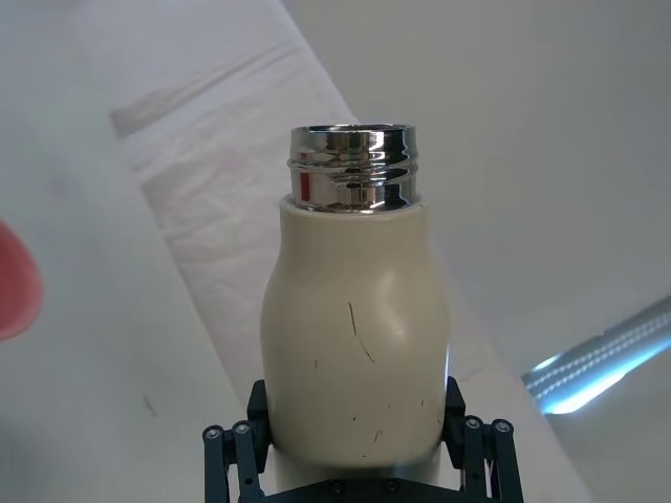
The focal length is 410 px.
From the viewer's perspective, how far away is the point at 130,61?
656 mm

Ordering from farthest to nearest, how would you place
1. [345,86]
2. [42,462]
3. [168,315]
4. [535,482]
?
[345,86] → [535,482] → [168,315] → [42,462]

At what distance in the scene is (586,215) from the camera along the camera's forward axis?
0.718 metres

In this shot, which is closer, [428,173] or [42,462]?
[42,462]

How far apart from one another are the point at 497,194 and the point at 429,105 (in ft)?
0.644

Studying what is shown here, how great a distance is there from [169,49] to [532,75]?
59.7 centimetres

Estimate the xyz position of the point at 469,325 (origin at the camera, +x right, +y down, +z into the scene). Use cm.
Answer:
(16.5, 8.5, 52.3)

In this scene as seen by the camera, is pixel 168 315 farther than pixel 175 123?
No

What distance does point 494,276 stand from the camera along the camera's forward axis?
0.757 m

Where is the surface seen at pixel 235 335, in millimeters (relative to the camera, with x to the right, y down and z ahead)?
(-142, 106, 564)

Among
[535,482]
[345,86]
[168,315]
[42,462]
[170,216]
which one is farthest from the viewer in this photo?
[345,86]

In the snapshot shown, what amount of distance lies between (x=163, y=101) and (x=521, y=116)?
587mm

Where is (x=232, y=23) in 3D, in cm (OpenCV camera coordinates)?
(-16.9, -37.2, 64.8)

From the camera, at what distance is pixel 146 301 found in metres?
0.416

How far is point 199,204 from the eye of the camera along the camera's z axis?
603 millimetres

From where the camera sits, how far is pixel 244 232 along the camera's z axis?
0.587 metres

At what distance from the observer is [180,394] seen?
1.256 ft

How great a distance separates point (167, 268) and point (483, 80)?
1.901 ft

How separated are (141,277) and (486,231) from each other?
0.575 m

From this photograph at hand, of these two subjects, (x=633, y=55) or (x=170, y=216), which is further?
(x=633, y=55)

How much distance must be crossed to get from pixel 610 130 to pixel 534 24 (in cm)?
22.2

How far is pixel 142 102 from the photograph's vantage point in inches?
25.28

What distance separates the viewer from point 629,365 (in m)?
0.693
